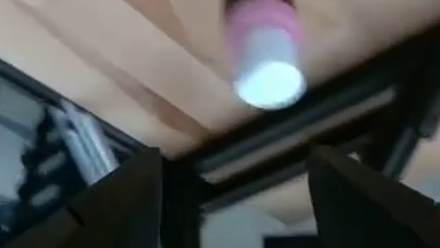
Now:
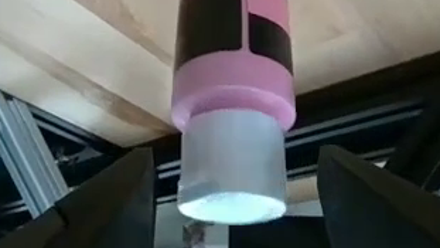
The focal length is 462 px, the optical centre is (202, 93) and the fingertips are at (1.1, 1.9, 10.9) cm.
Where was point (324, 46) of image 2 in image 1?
[325, 37]
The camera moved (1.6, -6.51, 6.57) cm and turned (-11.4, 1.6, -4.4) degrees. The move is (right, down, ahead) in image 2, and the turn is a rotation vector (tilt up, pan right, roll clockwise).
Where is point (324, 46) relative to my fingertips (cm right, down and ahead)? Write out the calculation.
Same point in image 1: (325, 37)
Lens distortion: small
Corrected for the turn = (325, 37) rotated by (11.4, -1.6, 4.4) degrees = (324, -49)
Parallax in y = -49 - 46 = -95 px
Pixels from centre = -49 - 93 = -142 px
Depth = (focal length * move down - pixels from centre * move ahead) / parallax = (462 * (-6.51) - (-142) * 6.57) / (-95) = (-3007.62 - (-932.94)) / (-95) = -2074.68 / (-95) = 21.8 cm
Right of the camera = (x - centre x) * depth / focal length = (324 - 202) * 21.8 / 462 = 5.8 cm
Down from the camera = (y - centre y) * depth / focal length = (46 - 93) * 21.8 / 462 = -2.2 cm
Offset = (right, down, depth) - fingertips = (5.8, -2.2, 21.8) - (1.1, 1.9, 10.9) = (4.7, -4.1, 10.9) cm
Between the fingers? no
